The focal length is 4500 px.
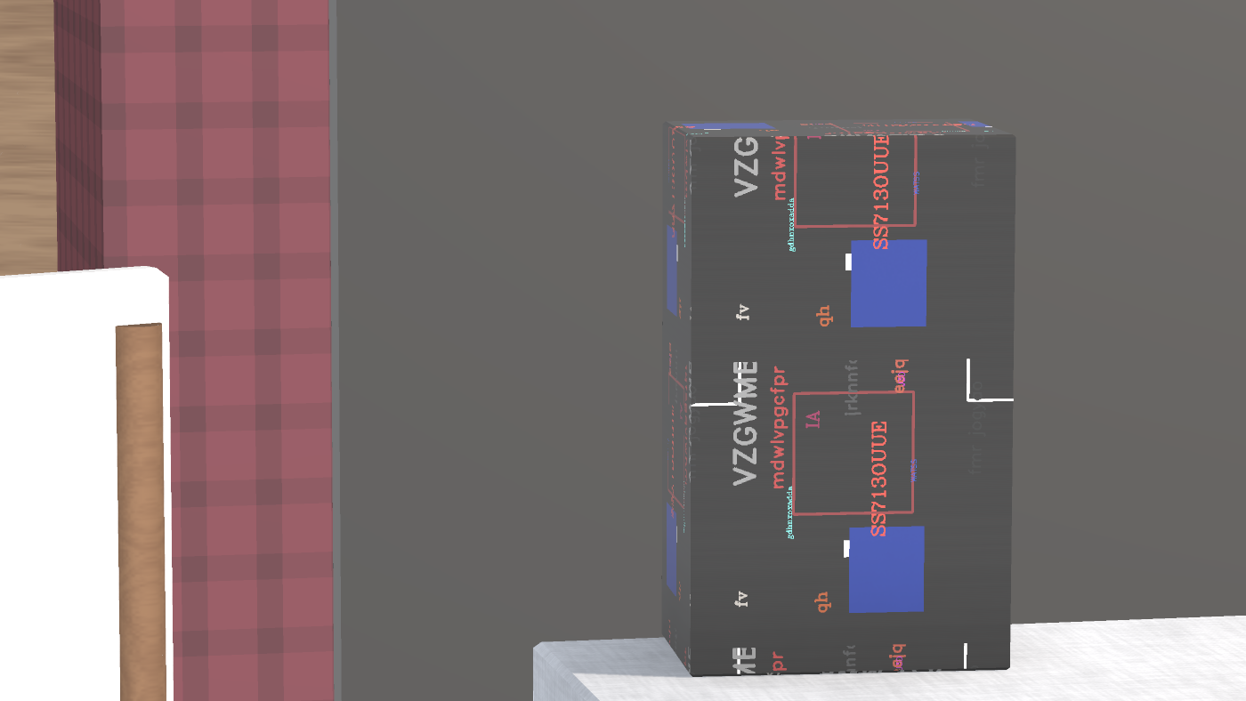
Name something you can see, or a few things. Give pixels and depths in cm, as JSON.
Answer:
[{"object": "box", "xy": [837, 395], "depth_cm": 127.0}]

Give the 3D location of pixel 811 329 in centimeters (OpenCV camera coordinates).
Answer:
(5.3, -0.6, 126.6)

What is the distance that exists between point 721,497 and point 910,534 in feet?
0.182

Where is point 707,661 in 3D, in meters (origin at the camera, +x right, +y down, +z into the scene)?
(0.024, 0.088, 1.274)

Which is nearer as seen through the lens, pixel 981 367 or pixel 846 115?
pixel 981 367

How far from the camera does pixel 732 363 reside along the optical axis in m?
1.265

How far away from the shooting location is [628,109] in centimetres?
165.8

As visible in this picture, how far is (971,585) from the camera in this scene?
1.281 meters

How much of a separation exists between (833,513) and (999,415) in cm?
5.5

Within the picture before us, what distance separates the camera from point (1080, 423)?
170.8 centimetres

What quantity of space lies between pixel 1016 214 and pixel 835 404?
437 millimetres

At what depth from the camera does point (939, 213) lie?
1267mm

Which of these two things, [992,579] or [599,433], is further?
[599,433]

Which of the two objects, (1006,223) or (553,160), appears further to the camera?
(553,160)

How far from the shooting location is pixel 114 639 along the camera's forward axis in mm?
2496

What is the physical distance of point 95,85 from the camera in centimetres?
342.6

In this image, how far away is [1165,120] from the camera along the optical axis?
5.578 ft

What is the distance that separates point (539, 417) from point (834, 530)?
40.2cm
